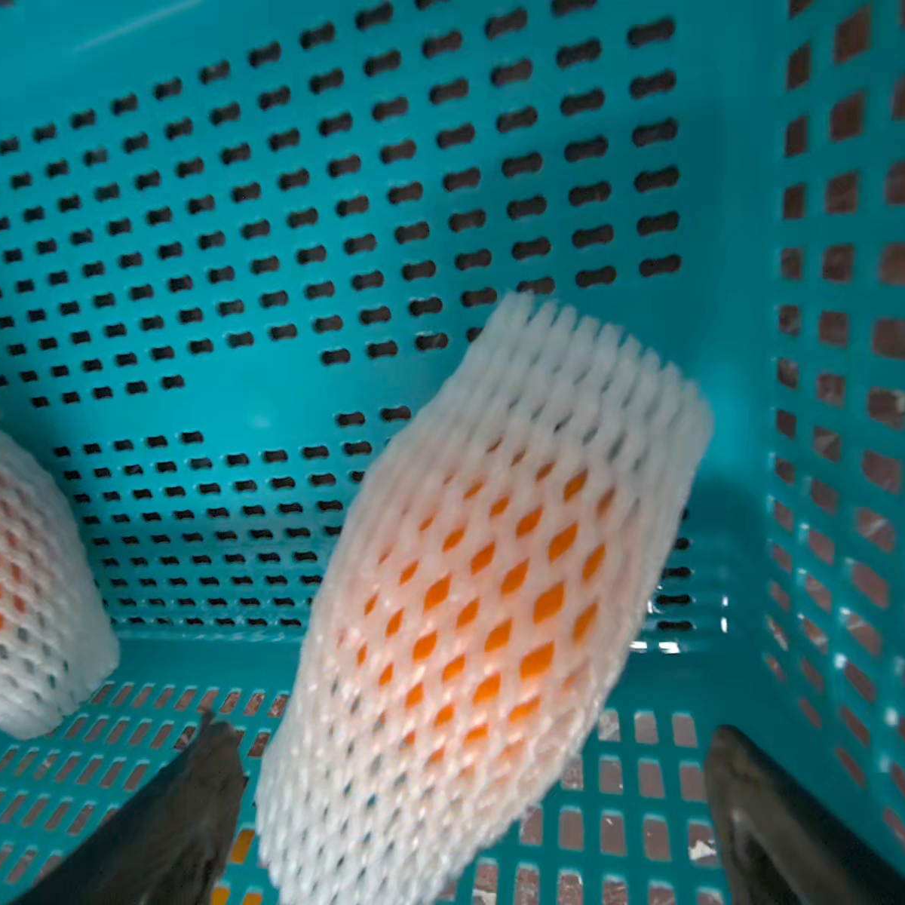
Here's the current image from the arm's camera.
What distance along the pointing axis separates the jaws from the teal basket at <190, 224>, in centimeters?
9.5
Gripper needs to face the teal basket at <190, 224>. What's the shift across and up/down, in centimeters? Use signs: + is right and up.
[-8.1, 7.8]
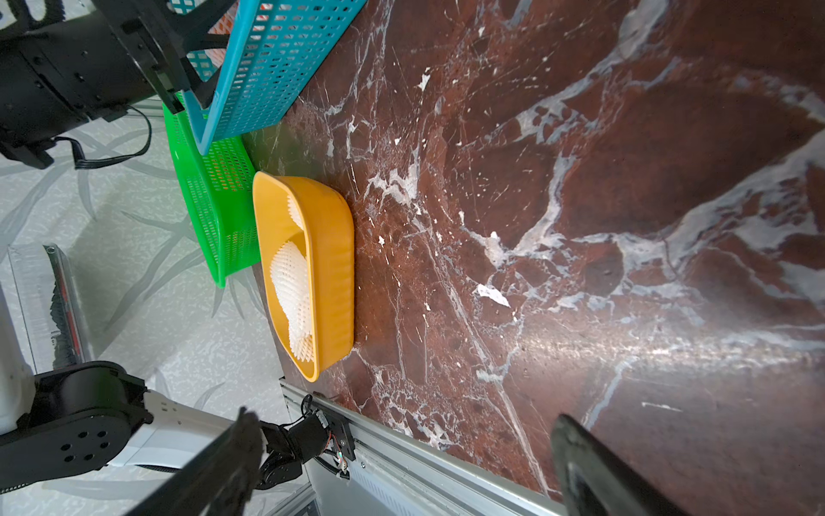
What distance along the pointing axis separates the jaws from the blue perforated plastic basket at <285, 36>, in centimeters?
22.1
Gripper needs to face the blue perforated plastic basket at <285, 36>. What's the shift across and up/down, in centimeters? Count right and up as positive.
[-9.8, 13.3]
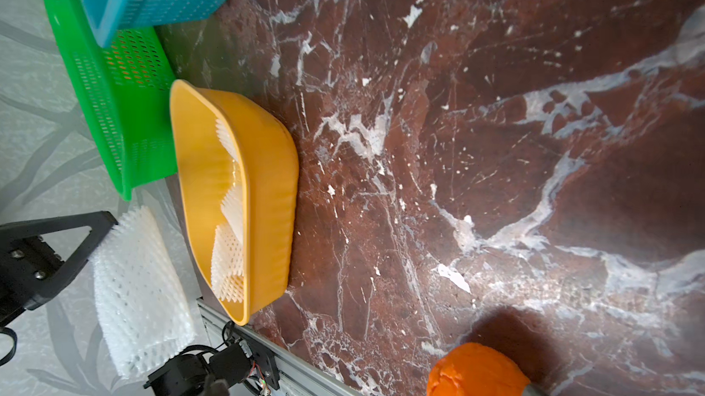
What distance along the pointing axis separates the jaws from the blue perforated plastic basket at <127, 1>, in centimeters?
19.3
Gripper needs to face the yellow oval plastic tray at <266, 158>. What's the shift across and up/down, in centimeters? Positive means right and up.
[-9.4, 2.9]
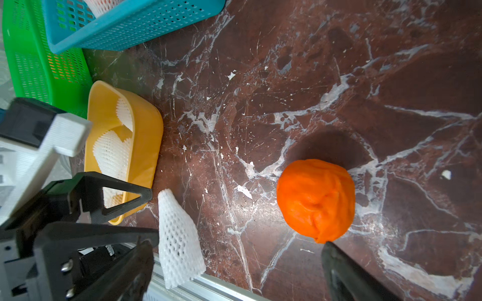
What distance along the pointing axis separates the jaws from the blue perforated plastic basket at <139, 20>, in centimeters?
21.0
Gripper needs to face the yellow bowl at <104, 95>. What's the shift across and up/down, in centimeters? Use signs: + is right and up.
[-25.4, 3.2]
